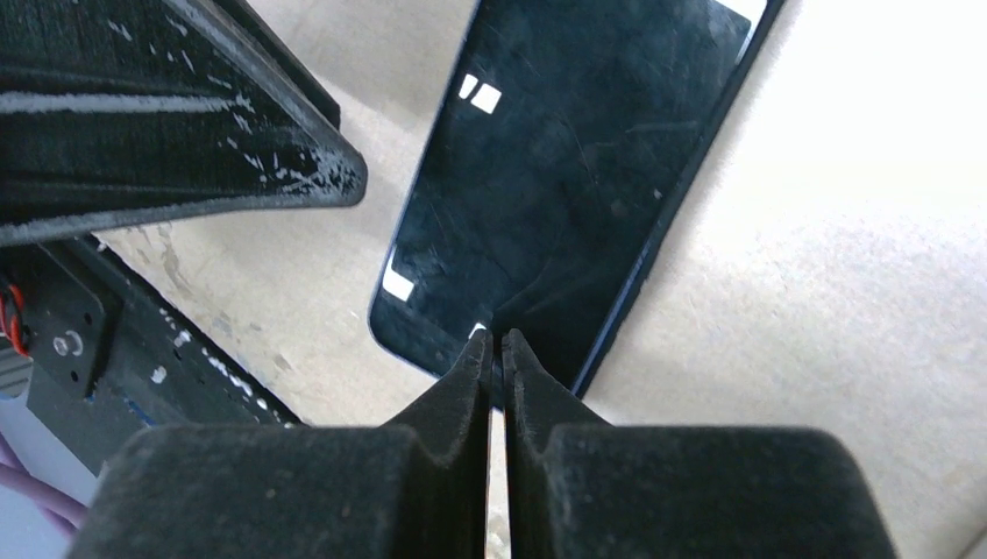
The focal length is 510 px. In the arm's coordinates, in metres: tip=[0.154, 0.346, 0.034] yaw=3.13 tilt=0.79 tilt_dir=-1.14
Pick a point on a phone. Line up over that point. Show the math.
Phone: at (594, 86)
Going straight down, the gripper lands at: (526, 319)
Error right in the image ≈ 0.024 m
Error up in the image ≈ 0.070 m
Image right, in the arm's axes = (cos(yaw), sin(yaw)) = (cos(3.13), sin(3.13)) = (-1.000, 0.012)
Image up, in the arm's axes = (-sin(yaw), cos(yaw)) = (-0.012, -1.000)
Move = error right × image right + error up × image up = 0.024 × (-1.000, 0.012) + 0.070 × (-0.012, -1.000) = (-0.025, -0.070) m
Target = tip + move = (0.154, 0.346) + (-0.025, -0.070) = (0.129, 0.276) m
Length of the move = √((-0.025)² + (-0.070)²) = 0.074 m
Lined up before moving (within 0.02 m)? 0.074 ≥ 0.02, so no
